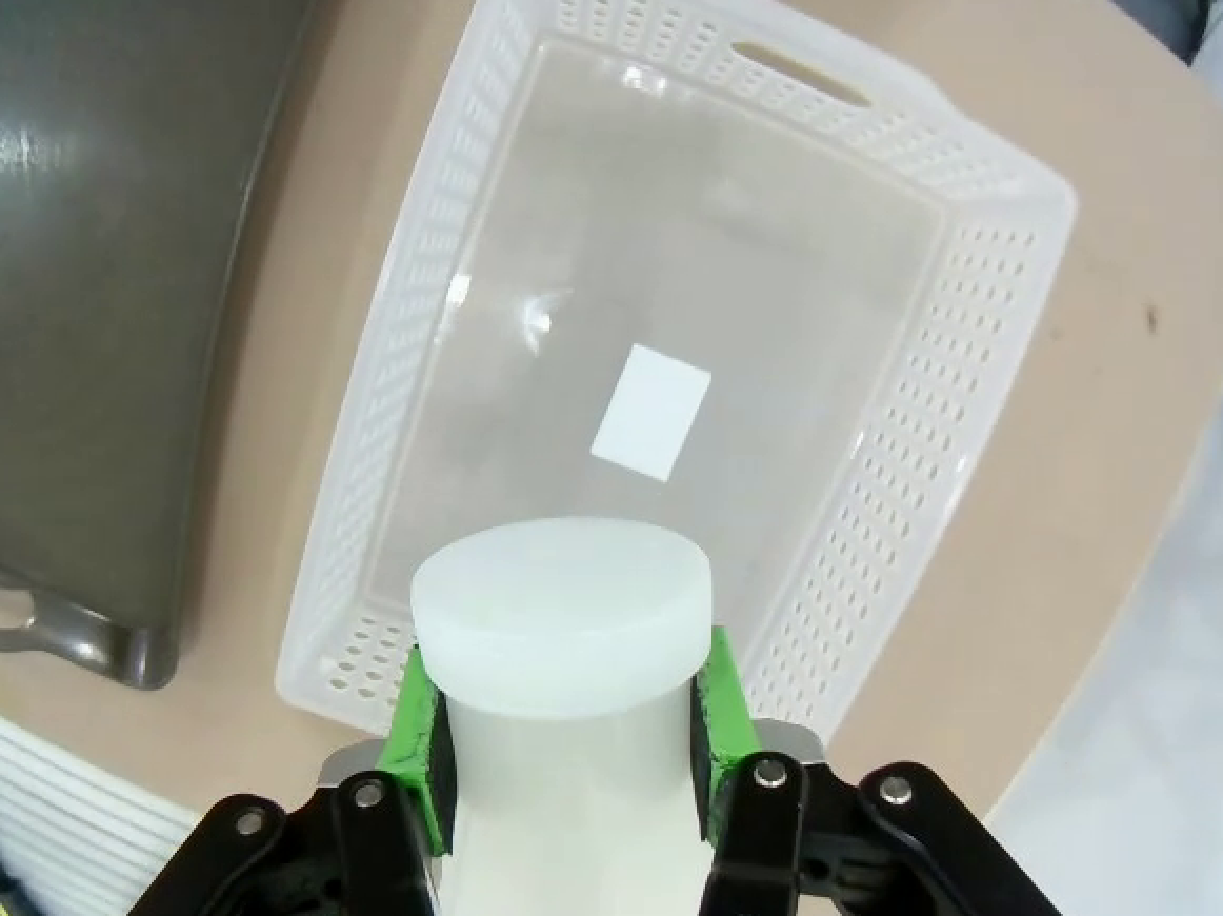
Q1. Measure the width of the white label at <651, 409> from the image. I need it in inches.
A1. 1.4

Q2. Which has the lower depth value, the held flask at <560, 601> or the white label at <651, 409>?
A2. held flask

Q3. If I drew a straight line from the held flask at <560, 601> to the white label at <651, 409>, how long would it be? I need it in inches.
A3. 7.9

